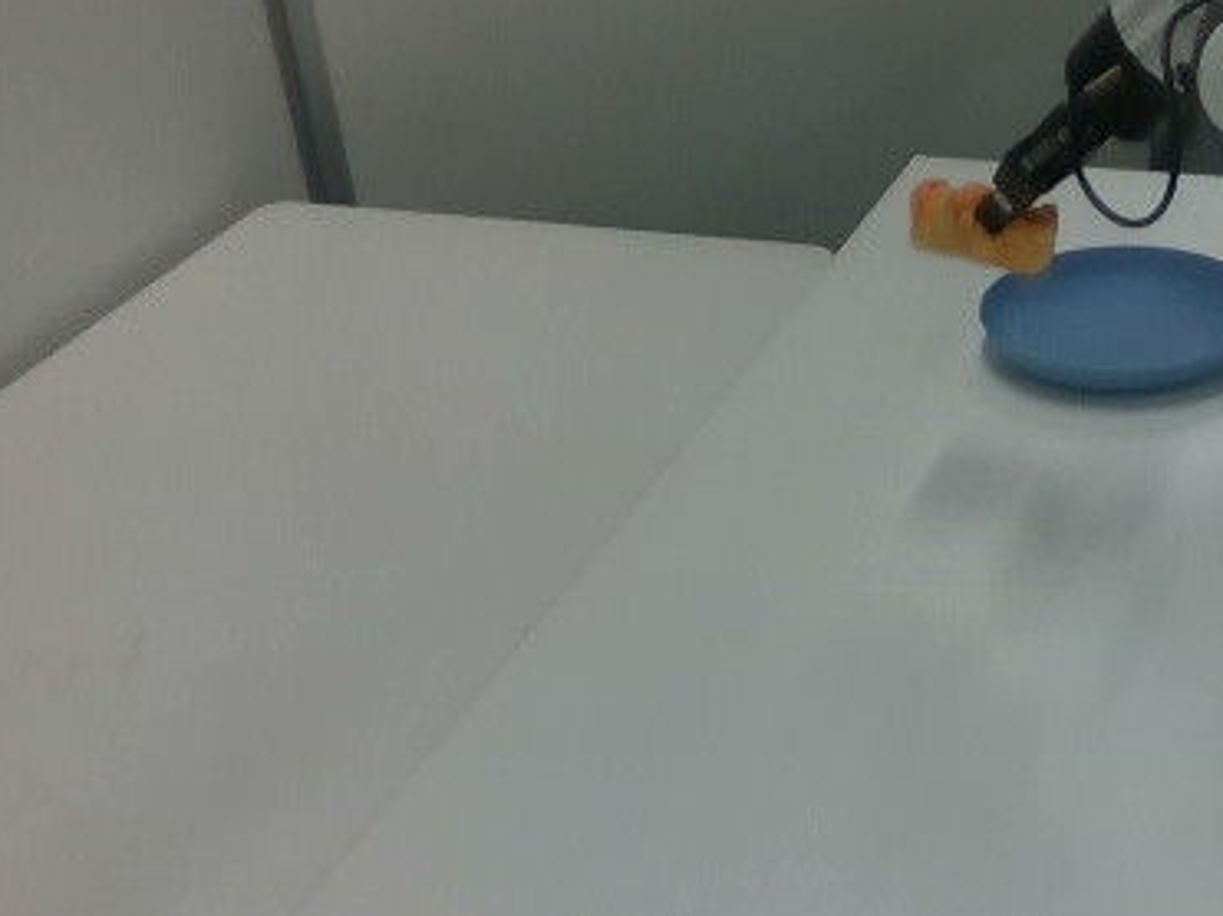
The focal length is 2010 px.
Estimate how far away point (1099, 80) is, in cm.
122.1
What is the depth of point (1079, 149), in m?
1.273
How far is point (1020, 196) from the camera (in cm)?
128.7
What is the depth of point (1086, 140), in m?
1.267
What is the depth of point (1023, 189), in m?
1.275
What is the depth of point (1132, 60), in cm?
122.9
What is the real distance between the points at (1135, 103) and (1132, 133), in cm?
2.5
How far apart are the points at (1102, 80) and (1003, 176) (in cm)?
9.7
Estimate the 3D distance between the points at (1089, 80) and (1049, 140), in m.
0.045
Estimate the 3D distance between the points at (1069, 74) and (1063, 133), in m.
0.036
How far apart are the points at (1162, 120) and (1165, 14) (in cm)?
8.2
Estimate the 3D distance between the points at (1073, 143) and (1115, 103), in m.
0.039
